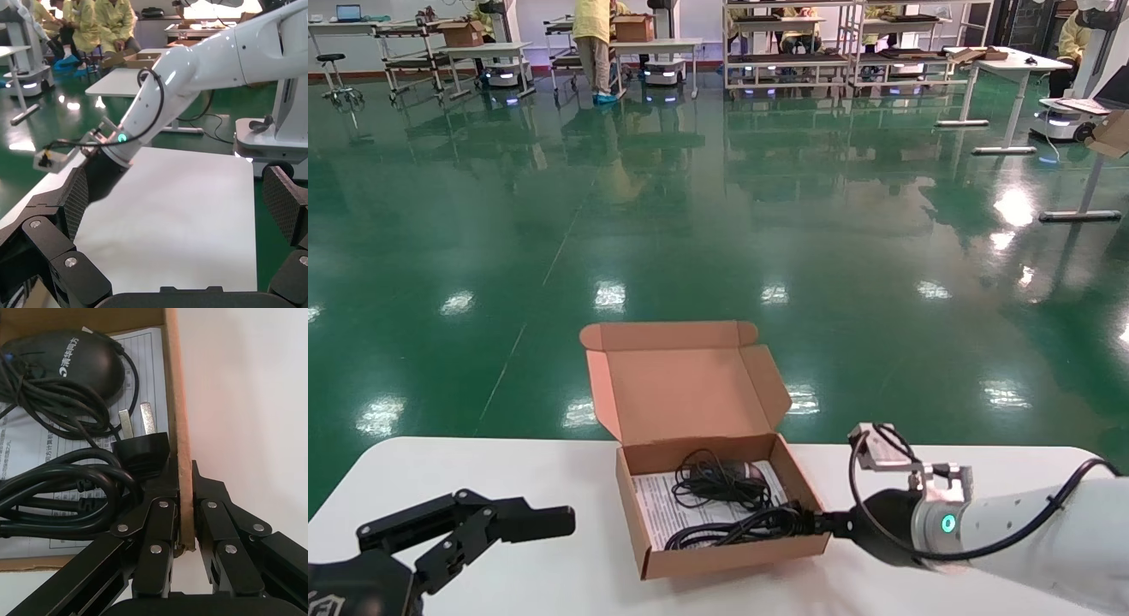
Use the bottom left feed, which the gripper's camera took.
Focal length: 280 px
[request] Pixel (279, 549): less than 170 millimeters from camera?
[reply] Yes
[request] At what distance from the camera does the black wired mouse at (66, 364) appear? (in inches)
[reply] 8.3 inches
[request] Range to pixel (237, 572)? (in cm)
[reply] 7.8 centimeters
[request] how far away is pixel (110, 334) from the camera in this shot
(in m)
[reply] 0.254 meters
